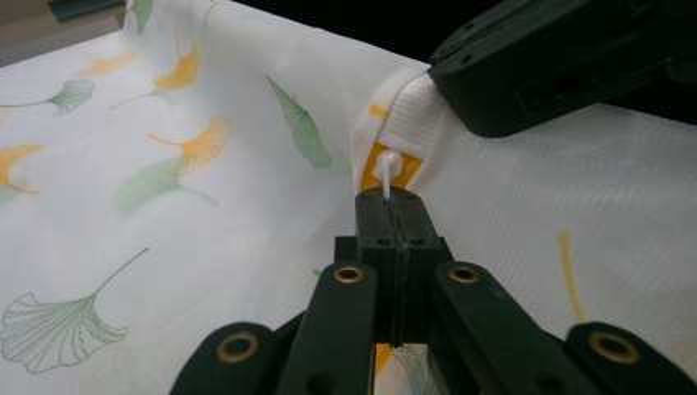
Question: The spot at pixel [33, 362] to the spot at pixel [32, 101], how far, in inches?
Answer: 9.0 inches

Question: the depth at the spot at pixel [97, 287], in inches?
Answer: 6.4 inches

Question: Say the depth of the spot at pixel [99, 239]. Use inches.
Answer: 7.1 inches

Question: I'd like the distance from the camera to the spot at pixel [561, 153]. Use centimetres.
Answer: 8.9 centimetres

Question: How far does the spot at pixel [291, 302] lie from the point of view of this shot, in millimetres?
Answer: 156 millimetres

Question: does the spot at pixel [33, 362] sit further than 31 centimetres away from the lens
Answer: Nope

